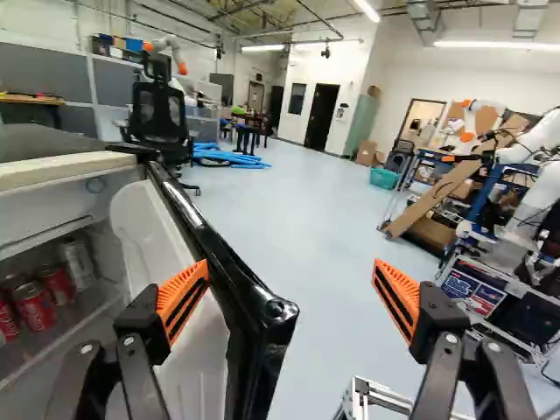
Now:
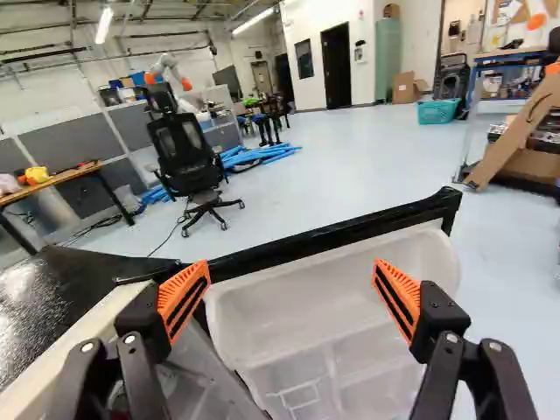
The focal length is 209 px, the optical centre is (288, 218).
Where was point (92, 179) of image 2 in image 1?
[45, 113]
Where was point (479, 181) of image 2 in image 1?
[393, 232]
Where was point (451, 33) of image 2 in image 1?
[412, 127]
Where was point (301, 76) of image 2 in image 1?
[290, 111]
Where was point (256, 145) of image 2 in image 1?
[230, 150]
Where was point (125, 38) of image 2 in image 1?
[135, 4]
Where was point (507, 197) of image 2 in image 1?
[409, 250]
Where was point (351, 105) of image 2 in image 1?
[323, 150]
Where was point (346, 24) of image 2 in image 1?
[338, 86]
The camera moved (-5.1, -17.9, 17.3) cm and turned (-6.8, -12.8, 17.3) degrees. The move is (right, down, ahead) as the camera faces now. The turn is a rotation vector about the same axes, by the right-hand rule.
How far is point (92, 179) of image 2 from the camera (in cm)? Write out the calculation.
Same point in image 1: (45, 113)
Lens distortion: too large to triangulate
Depth by eye ≈ 233.4 cm
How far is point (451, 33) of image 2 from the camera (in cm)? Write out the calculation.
Same point in image 1: (412, 127)
Lens distortion: too large to triangulate
Depth by eye ≈ 496.7 cm
